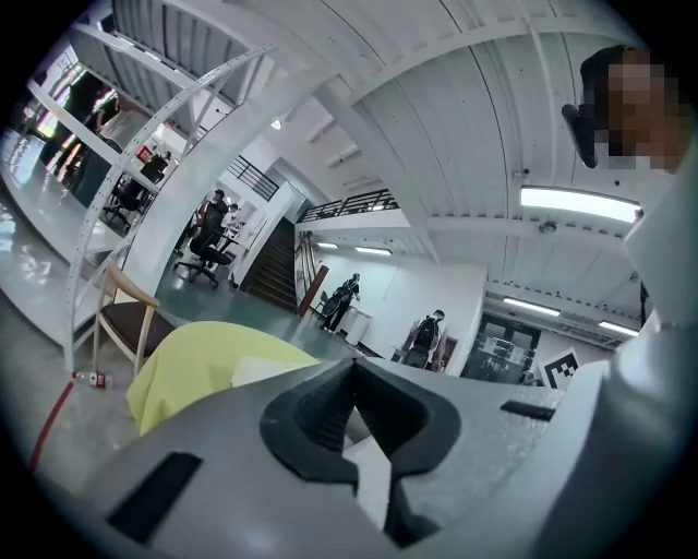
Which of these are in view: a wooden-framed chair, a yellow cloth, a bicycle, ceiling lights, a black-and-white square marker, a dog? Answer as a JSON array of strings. ["wooden-framed chair", "yellow cloth", "ceiling lights", "black-and-white square marker"]
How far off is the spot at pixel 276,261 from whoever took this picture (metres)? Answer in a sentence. The spot at pixel 276,261 sits about 4.13 metres away.
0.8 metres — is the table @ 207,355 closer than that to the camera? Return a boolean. True
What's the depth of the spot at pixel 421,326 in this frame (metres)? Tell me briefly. About 2.37 metres.
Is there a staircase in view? Yes, there is.
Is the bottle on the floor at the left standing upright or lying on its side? Lying on its side
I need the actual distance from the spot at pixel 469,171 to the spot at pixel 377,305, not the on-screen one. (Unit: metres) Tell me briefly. ~3.16 metres
